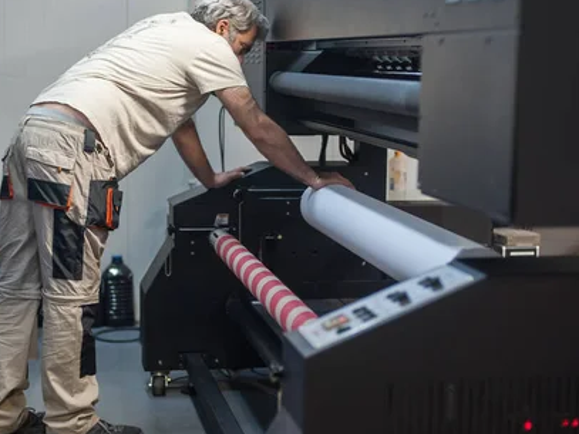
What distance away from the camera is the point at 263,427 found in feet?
11.7

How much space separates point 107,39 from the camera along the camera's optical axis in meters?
4.79

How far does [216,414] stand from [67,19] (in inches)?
89.0

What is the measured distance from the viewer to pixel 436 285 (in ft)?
5.23

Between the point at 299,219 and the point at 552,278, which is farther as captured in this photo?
the point at 299,219

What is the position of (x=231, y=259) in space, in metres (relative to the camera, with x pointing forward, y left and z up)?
(3.34, 0.18, -0.13)

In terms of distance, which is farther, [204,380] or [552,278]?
[204,380]

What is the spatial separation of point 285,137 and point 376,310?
1570mm

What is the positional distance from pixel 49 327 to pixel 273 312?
32.5 inches

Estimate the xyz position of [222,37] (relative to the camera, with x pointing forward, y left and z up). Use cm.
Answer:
(328, 21, 55)

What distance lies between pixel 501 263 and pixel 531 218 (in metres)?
0.19

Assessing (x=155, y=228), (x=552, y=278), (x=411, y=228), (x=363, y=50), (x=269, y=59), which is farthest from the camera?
(x=155, y=228)

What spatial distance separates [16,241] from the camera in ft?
11.0

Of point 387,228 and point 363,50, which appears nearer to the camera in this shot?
point 387,228

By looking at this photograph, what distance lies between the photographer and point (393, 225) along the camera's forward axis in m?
2.35

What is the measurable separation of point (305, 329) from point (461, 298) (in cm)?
24

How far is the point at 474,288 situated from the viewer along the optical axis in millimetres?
1550

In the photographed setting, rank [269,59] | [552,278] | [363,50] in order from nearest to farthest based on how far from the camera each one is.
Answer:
[552,278]
[363,50]
[269,59]

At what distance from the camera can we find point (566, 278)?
1.57m

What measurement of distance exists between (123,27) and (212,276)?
5.08 feet

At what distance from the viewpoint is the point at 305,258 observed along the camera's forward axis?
12.4 ft

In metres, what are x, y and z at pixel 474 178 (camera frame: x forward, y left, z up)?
(1.55, -0.27, 0.06)

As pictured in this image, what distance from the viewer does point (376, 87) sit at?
2307mm
